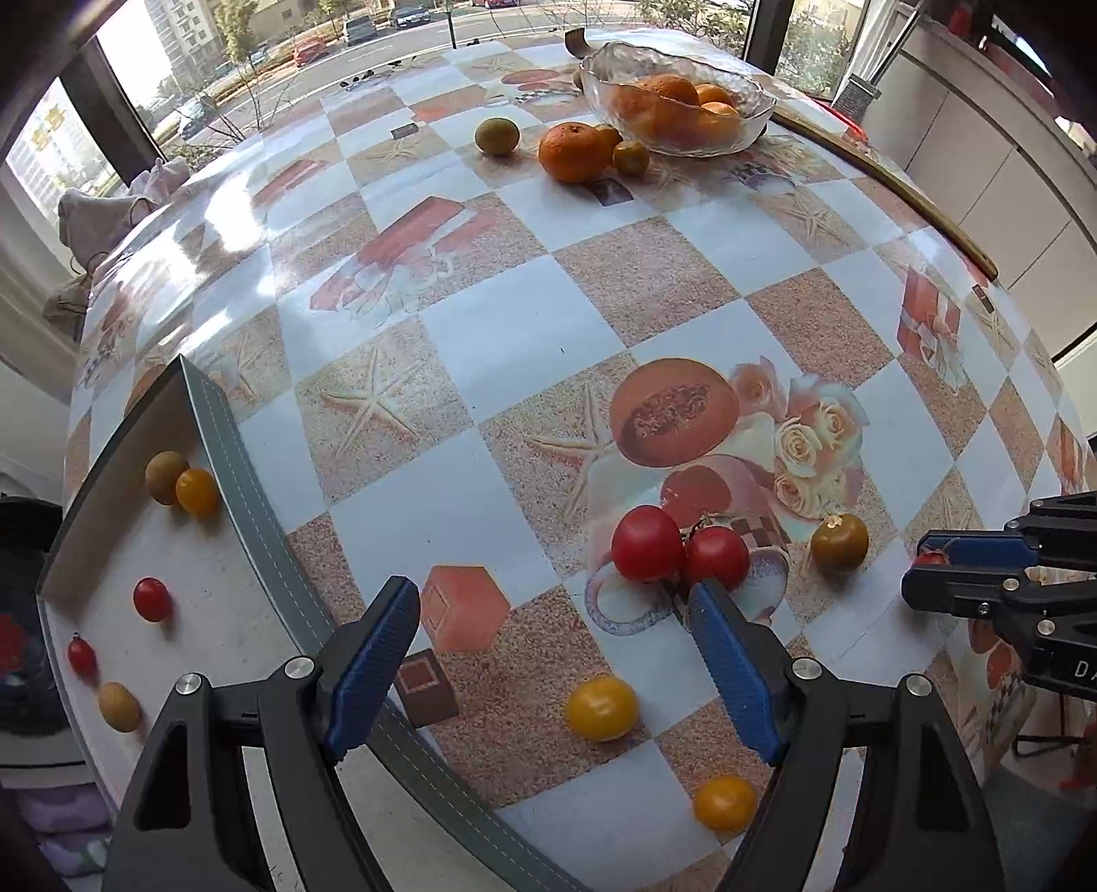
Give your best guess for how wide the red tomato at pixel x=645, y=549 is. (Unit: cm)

2.2 centimeters.

